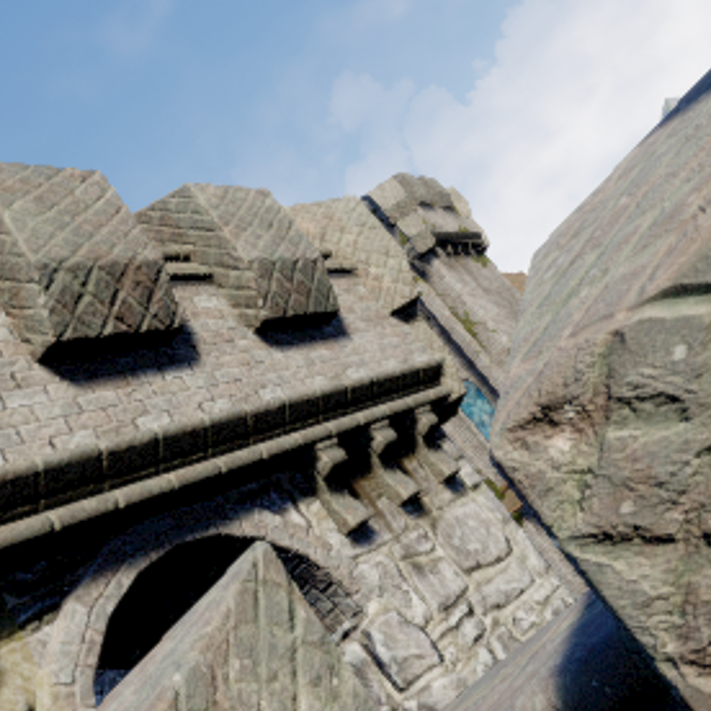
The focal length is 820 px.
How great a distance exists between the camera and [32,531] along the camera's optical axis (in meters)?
5.72

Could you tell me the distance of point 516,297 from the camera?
130ft

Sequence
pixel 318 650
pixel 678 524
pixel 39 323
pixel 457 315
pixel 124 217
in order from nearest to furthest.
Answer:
pixel 678 524, pixel 318 650, pixel 39 323, pixel 124 217, pixel 457 315

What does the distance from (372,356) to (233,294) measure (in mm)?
1990

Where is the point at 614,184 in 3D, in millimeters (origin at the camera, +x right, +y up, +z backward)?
(799, 532, -2426)

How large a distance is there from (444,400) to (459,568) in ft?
7.49

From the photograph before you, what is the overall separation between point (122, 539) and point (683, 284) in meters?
5.80

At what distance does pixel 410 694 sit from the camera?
24.7 feet

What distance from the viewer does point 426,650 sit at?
7.60m

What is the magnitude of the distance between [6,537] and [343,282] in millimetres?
5929

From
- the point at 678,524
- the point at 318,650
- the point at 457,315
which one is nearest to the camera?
the point at 678,524

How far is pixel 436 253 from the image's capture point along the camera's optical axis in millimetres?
36713

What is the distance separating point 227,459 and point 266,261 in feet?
7.94

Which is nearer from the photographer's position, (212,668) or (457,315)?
(212,668)

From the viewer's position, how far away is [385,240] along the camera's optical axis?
1128 cm

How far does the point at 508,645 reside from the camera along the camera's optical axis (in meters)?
8.69

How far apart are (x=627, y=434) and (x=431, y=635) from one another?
700 cm

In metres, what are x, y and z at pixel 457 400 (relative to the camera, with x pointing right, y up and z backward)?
(1.35, -0.52, -10.75)

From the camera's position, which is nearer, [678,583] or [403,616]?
[678,583]

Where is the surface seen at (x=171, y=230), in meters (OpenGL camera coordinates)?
(-1.99, 1.42, -9.10)

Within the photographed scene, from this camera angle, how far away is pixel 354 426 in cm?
882

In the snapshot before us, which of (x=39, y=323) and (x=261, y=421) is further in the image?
(x=261, y=421)

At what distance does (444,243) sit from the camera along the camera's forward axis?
37200 mm
